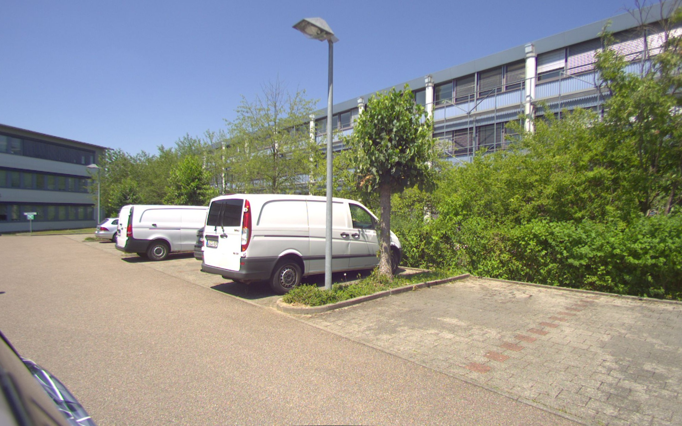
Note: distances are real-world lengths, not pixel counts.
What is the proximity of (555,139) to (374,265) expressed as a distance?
5187 mm

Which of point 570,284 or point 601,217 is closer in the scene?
point 570,284

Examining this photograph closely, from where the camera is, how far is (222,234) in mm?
6565

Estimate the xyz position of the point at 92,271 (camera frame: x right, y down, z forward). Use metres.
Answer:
(-6.91, 1.63, 10.05)

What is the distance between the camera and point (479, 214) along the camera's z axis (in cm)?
1045

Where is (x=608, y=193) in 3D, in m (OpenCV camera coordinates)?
(5.59, -0.36, 7.26)

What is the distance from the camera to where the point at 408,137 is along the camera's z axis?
22.2 ft

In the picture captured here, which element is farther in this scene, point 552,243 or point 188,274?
point 188,274

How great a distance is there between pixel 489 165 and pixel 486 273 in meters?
2.90

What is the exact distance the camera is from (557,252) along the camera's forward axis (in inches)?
293

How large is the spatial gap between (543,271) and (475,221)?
2.59 meters

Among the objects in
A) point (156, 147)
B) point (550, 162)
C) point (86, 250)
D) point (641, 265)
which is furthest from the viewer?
point (156, 147)

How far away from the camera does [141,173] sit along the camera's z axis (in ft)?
106

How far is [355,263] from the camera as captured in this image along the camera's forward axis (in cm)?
794

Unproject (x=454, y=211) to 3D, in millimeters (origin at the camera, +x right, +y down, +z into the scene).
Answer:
(3576, -25, 10651)

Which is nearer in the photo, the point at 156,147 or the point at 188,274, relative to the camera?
the point at 188,274

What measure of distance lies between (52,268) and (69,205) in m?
37.1

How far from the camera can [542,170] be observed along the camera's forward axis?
27.4 ft

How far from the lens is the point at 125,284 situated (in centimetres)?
793

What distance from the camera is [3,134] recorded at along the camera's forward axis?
110 feet

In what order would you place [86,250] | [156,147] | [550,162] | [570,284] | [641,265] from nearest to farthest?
[641,265], [570,284], [550,162], [86,250], [156,147]

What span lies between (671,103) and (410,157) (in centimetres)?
480

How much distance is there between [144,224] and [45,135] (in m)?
35.5
